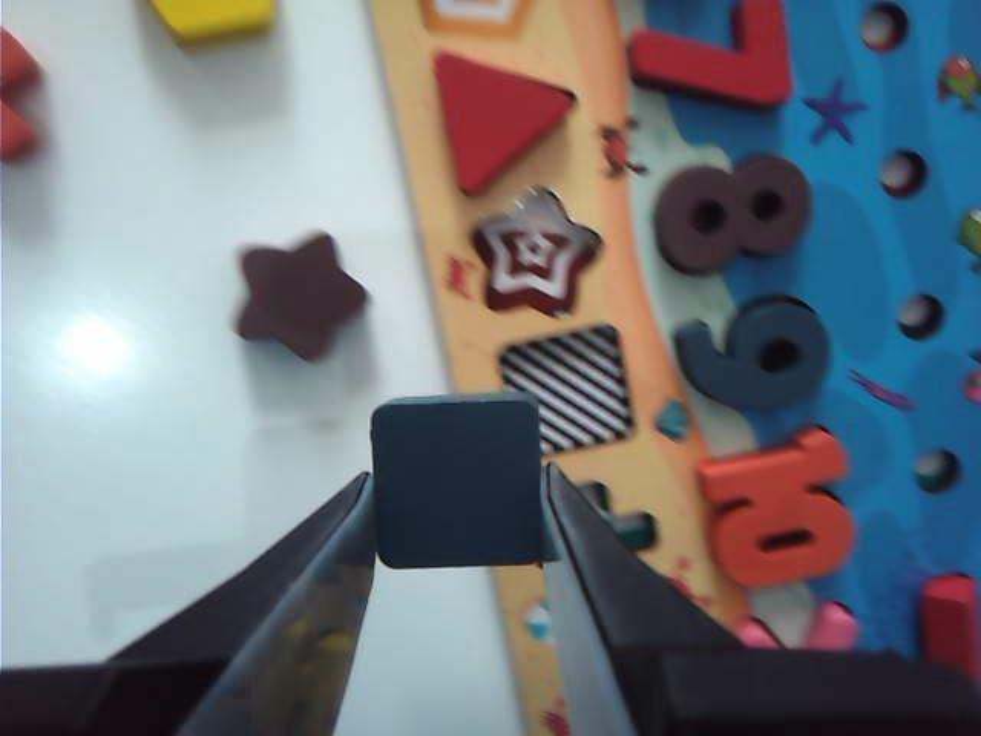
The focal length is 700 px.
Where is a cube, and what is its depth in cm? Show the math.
Pixel: (456, 482)
Opposite edges: (455, 394), (463, 565)
Size in the image = √((463 - 455)² + (565 - 394)²) = 171 px
True size ≈ 3.3 cm
Depth = focal length · true size / size in the image = 700 · 3.3 / 171 = 13.5 cm
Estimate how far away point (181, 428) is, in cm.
18.2
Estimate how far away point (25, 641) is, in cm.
17.7
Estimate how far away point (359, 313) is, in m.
0.180
